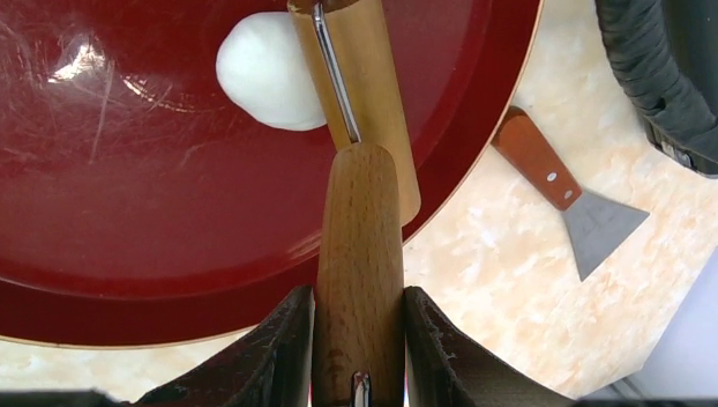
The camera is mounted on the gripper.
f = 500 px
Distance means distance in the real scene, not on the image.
The spot at pixel (52, 227) and the spot at pixel (439, 35) are 19.5 centimeters apart.
The spot at pixel (528, 324) and the spot at pixel (185, 177) are 34.9 centimeters apart.
The spot at pixel (652, 238) and the spot at pixel (95, 199) are 46.7 centimeters apart.
The spot at pixel (439, 35) lies at roughly 24.4 centimeters from the camera.
Between the spot at pixel (95, 199) and the spot at pixel (335, 2), the greater distance from the camera belongs to the spot at pixel (95, 199).
From where the picture was taken, the spot at pixel (528, 324) is about 45.4 centimeters away.
The range from the camera to the spot at pixel (652, 238) is 46.5 centimeters.
